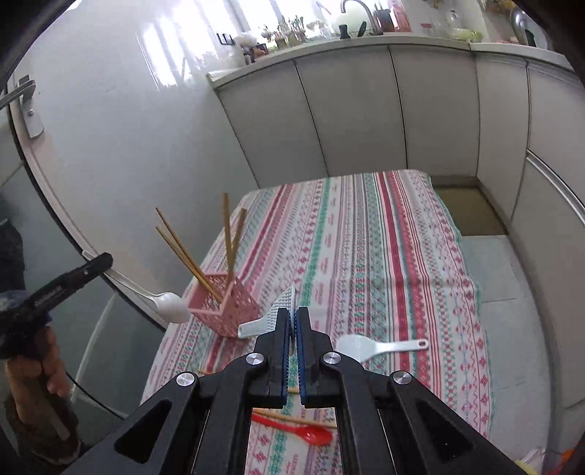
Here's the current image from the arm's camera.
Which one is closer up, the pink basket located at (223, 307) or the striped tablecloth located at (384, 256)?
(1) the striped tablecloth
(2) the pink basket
(2) the pink basket
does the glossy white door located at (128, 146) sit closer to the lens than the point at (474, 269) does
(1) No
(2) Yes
(2) Yes
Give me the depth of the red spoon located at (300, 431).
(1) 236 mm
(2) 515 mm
(1) 236 mm
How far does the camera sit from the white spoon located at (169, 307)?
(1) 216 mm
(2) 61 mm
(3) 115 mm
(1) 216 mm
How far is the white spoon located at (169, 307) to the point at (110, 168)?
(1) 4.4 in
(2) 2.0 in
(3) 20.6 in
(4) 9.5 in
(3) 20.6 in
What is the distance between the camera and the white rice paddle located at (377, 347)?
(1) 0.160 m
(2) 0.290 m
(2) 0.290 m
